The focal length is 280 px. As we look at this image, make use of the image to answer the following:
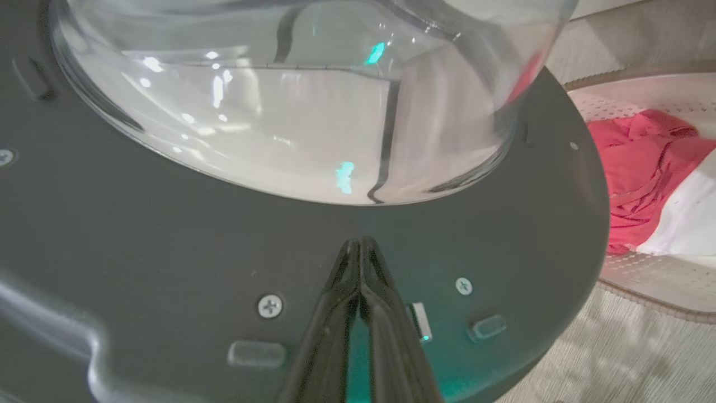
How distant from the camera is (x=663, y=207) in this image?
311mm

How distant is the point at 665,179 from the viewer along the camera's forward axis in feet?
1.021

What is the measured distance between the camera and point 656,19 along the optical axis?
0.385m

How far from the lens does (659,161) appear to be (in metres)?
0.314

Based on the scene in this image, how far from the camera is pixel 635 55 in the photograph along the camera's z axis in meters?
0.317

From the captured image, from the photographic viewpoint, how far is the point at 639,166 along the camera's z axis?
12.83 inches

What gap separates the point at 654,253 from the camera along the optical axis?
0.309 m

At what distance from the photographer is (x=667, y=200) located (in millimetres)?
310
